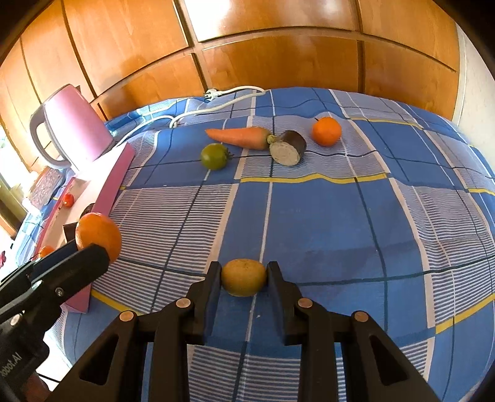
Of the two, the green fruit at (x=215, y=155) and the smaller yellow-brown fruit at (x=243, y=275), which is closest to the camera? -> the smaller yellow-brown fruit
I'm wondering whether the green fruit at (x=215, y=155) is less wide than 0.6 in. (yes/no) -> no
